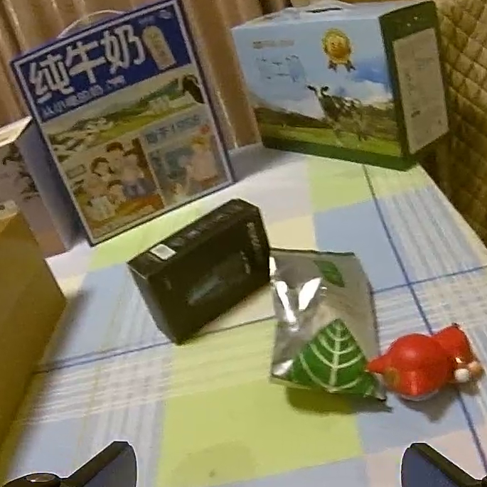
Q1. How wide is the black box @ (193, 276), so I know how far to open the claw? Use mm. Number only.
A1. 87

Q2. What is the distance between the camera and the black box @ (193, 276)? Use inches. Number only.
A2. 18.5

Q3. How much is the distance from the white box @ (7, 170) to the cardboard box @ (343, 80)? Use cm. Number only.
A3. 45.4

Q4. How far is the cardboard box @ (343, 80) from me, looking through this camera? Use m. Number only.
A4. 0.621

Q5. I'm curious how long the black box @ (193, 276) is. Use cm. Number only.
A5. 13.0

